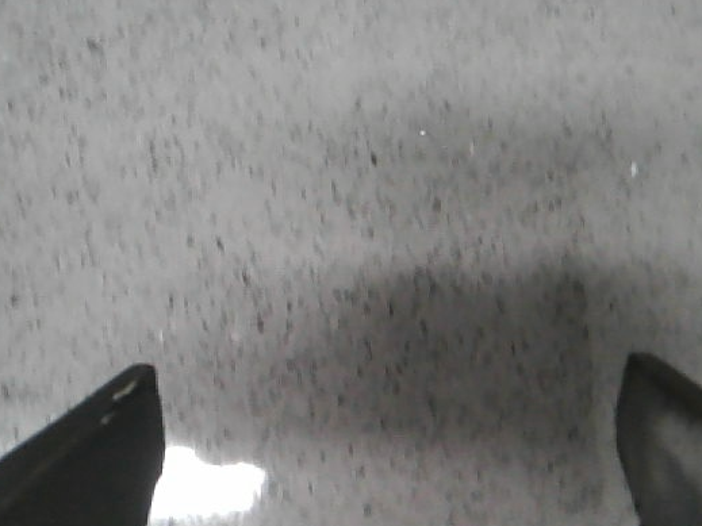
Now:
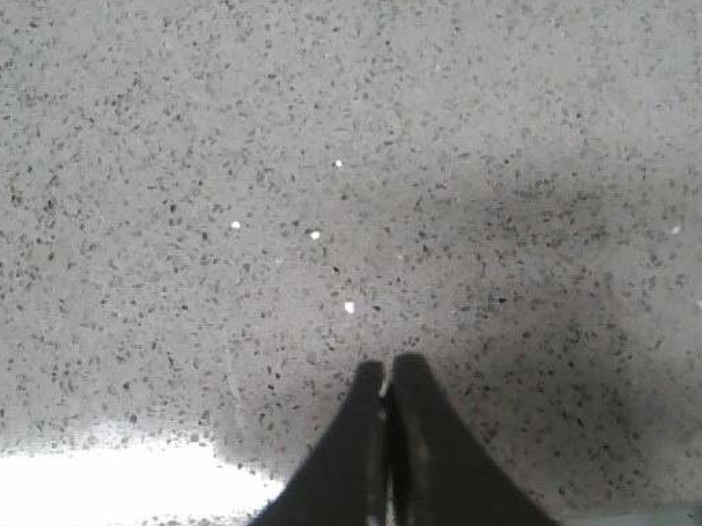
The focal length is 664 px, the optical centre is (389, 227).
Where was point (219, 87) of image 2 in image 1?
[231, 383]
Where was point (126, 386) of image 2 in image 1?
out of view
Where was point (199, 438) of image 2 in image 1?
out of view
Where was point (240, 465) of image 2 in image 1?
out of view
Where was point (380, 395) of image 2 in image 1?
on the gripper
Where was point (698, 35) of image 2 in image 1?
out of view
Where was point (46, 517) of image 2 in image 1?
out of view
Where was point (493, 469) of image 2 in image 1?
on the gripper
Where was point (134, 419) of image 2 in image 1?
out of view
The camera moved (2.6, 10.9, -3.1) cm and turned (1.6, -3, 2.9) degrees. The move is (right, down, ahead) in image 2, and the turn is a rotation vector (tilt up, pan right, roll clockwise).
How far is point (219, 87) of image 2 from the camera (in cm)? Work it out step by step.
Same point in image 1: (231, 383)
Lens distortion: small
Without the rotation = (231, 383) rotated by (-1.6, 3, -2.9) degrees = (275, 408)
Disparity in y = 408 - 87 = 321 px
Pixels from centre = 408 - 227 = 181 px
Depth = (focal length * move down - pixels from centre * move ahead) / disparity = (664 * 10.9 - 181 * (-3.1)) / 321 = (7237.6 - (-561.1)) / 321 = 7798.7 / 321 = 24.3 cm
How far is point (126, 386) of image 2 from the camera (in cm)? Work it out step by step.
Same point in image 1: out of view, so can't triangulate
Estimated depth ~ 22.3 cm
